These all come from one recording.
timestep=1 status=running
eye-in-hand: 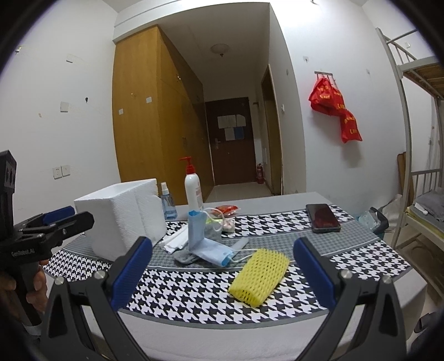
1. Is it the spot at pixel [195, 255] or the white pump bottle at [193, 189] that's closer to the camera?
the spot at pixel [195, 255]
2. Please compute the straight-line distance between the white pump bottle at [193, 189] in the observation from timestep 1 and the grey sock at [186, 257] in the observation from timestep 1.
about 228mm
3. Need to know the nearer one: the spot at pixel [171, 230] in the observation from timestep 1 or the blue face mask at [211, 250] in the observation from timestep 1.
the blue face mask at [211, 250] in the observation from timestep 1
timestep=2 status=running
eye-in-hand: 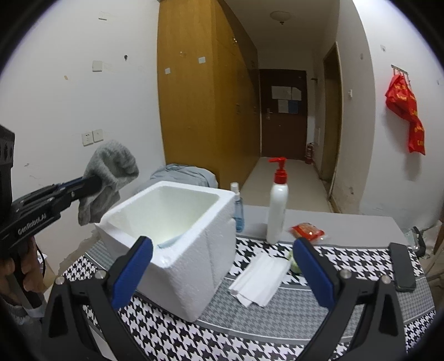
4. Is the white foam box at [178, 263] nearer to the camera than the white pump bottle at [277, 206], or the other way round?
the white foam box
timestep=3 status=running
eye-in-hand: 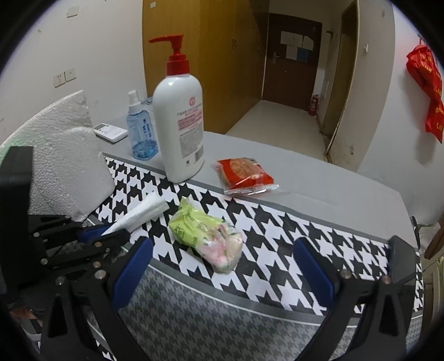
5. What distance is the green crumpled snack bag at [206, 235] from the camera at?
about 148mm
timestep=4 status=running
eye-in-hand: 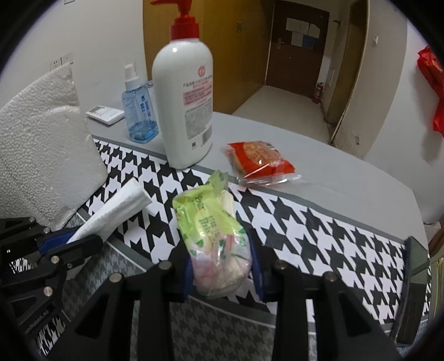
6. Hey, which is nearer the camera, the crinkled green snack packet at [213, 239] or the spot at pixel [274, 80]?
the crinkled green snack packet at [213, 239]
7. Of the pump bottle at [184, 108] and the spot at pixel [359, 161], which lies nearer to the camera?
the pump bottle at [184, 108]
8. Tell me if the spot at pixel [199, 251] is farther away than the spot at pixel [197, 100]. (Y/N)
N
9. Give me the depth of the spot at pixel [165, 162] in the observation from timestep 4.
about 205mm
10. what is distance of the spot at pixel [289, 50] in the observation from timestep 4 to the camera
about 2239mm
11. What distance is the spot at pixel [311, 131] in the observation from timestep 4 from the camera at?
about 1810mm
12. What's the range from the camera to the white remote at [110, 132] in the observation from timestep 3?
about 368mm
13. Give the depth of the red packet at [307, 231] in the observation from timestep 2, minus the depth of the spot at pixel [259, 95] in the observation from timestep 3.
-2658mm
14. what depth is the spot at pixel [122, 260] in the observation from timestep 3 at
about 76mm
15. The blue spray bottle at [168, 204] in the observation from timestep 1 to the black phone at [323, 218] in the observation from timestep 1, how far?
about 484mm
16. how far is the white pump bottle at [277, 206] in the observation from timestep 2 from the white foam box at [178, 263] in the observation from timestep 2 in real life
about 243mm
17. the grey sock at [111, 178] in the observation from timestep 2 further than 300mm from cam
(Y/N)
N
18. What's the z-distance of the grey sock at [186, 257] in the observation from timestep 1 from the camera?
about 323mm
